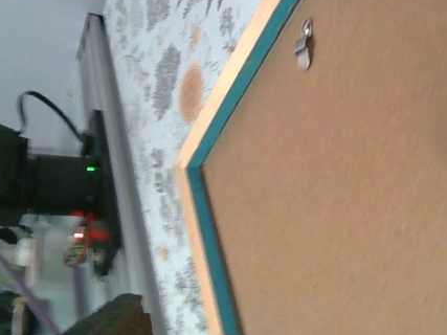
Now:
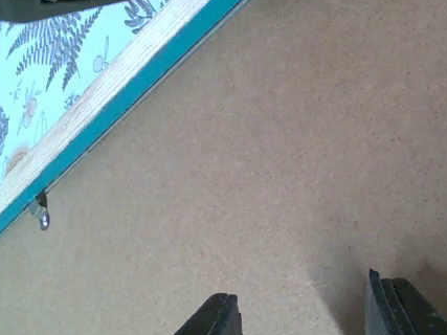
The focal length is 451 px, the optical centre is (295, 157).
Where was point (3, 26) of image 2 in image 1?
out of view
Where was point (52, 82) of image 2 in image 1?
[210, 8]
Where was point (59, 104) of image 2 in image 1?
[216, 21]
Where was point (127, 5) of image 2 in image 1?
out of view
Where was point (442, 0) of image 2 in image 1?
out of view
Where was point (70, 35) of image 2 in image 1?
out of view
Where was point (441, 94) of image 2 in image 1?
out of view
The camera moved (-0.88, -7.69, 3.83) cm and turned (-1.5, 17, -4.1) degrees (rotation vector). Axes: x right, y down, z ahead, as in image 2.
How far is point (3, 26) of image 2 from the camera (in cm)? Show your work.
Match in image 1: out of view, so can't triangulate
Depth by eye ≈ 29.4 cm
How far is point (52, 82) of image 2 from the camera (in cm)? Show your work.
Match in image 1: (210, 8)
Lens distortion: small
With the camera's turn undone = (210, 8) rotated by (1.5, -17, 4.1) degrees = (70, -33)
Shift in y = -33 - 82 = -115 px
Pixels from centre = -33 - 157 = -190 px
Depth = (focal length * move down - pixels from centre * move ahead) / shift = (451 * (-7.69) - (-190) * 3.83) / (-115) = (-3468.19 - (-727.7)) / (-115) = -2740.49 / (-115) = 23.8 cm
